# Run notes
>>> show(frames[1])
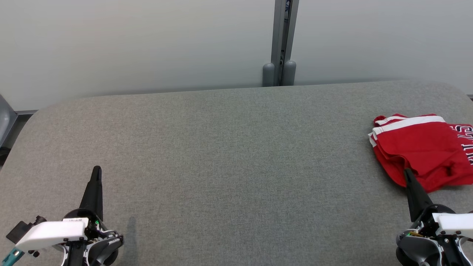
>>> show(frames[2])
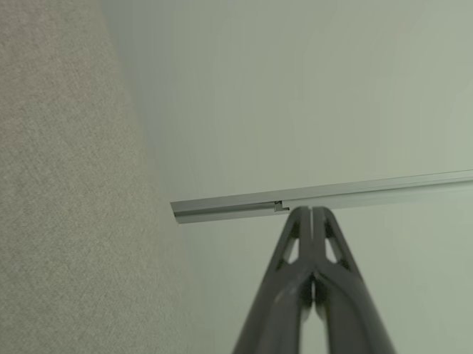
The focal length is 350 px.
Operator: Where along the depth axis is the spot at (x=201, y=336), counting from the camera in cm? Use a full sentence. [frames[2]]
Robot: The distance between the lens and the spot at (x=201, y=336) is 50.0 cm.
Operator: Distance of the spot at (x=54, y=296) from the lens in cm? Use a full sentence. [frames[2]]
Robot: From the look of it, the spot at (x=54, y=296) is 23.8 cm from the camera.
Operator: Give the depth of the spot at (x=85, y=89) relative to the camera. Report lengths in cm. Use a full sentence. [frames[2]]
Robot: The camera sees the spot at (x=85, y=89) at a depth of 29.4 cm.
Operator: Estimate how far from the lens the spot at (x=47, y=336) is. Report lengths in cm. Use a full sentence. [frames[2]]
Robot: The spot at (x=47, y=336) has a depth from the camera of 22.9 cm.
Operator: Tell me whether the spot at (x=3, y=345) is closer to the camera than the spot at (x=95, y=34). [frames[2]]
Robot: yes
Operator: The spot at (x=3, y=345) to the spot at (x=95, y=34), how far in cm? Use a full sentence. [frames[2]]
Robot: The straight-line distance between the spot at (x=3, y=345) and the spot at (x=95, y=34) is 23.6 cm.
